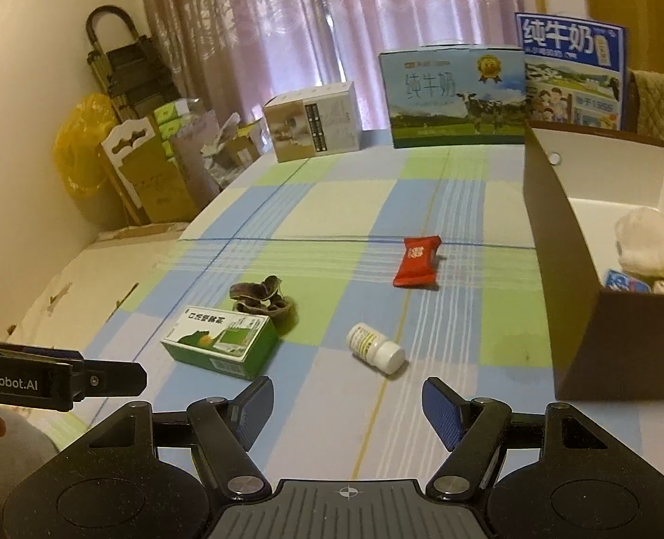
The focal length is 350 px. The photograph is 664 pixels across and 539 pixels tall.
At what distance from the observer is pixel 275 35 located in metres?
1.41

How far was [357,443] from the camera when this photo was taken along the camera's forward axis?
237mm

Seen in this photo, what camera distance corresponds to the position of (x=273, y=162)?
2.477 ft

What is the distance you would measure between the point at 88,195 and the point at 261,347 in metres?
1.53

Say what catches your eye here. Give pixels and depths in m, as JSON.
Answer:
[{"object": "brown box", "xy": [575, 276], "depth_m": 0.200}, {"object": "white pill bottle", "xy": [375, 348], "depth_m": 0.276}, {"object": "red sachet", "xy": [417, 261], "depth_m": 0.355}]

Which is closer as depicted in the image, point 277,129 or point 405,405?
point 405,405

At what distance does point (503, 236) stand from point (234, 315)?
1.053 ft

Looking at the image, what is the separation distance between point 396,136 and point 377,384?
1.734 ft

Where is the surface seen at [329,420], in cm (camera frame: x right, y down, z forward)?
(-0.3, 11.8, 25.8)

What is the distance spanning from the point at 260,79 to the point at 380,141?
1210 mm

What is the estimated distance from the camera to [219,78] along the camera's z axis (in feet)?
5.36

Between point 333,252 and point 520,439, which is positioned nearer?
point 520,439

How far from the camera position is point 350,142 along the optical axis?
689 mm

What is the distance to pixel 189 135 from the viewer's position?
1238mm

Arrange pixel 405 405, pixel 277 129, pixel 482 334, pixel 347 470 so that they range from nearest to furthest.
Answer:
pixel 347 470 → pixel 405 405 → pixel 482 334 → pixel 277 129

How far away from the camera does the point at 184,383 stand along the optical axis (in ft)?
1.04

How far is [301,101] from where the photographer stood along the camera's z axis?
64.4 centimetres

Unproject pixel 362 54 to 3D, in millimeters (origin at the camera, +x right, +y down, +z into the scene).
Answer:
(127, -985, 1385)
